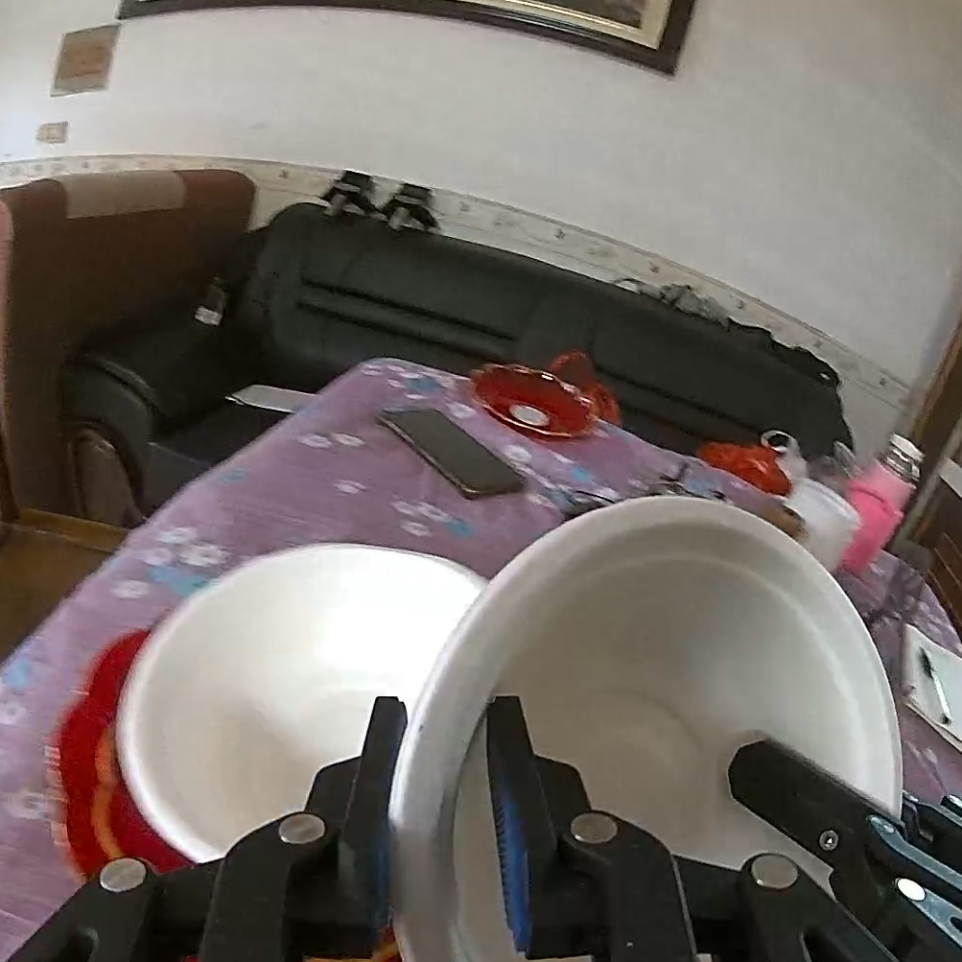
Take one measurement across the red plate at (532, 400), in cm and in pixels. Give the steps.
Physical span ~ 16.0 cm
Edges: (471, 386), (595, 417)
Apparent span = sqrt((595 - 471)**2 + (417 - 386)**2) = 128 px
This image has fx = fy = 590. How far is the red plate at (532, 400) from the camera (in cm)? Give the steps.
Distance = focal length * physical span / apparent span = 590 * 16.0 / 128 = 73.8 cm
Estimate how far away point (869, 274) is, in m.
1.371
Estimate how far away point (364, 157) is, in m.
1.489
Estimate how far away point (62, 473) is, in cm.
124.2
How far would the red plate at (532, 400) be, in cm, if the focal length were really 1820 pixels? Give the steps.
Distance = focal length * physical span / apparent span = 1820 * 16.0 / 128 = 227.5 cm
